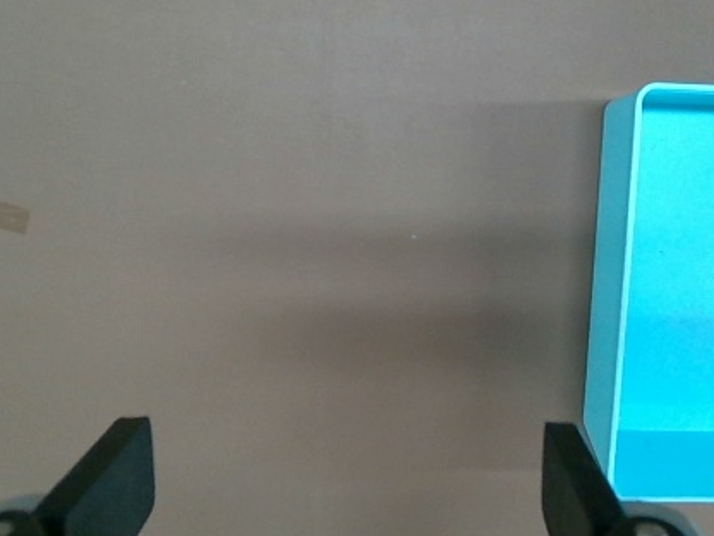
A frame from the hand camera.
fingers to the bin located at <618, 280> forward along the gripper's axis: 335 mm
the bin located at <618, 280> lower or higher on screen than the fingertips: higher
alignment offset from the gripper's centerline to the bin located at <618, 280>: right by 181 mm, down by 43 mm
